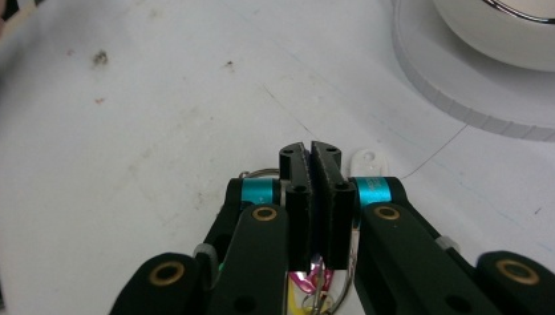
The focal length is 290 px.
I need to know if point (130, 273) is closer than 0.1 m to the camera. no
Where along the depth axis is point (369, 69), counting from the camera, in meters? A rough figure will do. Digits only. 0.20
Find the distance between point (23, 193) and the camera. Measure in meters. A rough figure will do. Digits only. 0.26
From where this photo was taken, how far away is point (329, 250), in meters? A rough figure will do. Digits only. 0.08
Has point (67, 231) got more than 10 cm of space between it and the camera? yes
